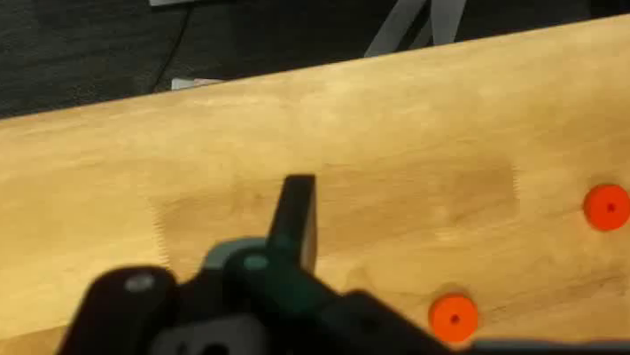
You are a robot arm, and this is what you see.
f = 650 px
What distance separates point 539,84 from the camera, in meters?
~0.489 m.
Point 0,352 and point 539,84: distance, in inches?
~17.2 in.
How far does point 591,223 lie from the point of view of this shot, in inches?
~19.7 in.
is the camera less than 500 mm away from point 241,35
No.
